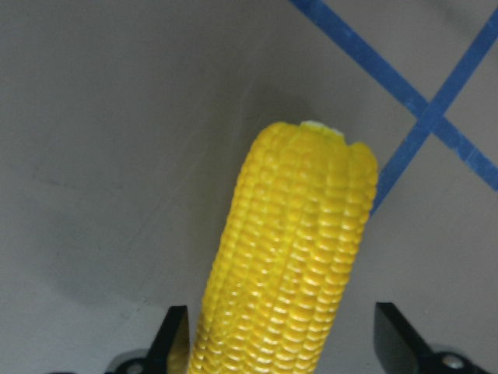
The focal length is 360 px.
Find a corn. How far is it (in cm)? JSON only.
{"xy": [303, 196], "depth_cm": 11.7}
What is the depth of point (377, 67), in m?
0.16
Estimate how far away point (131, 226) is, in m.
0.15
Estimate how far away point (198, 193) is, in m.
0.15
